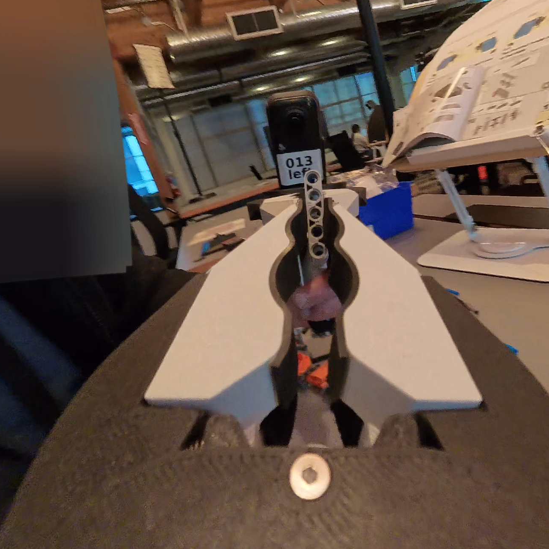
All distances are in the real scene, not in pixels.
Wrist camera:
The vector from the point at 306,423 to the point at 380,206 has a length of 492mm.
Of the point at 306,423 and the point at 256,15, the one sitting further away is the point at 256,15.
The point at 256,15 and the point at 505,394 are 5436mm apart.
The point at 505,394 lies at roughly 62mm from the camera.
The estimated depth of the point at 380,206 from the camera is 681mm.
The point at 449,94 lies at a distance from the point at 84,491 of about 560mm.
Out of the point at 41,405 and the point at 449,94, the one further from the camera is the point at 449,94.
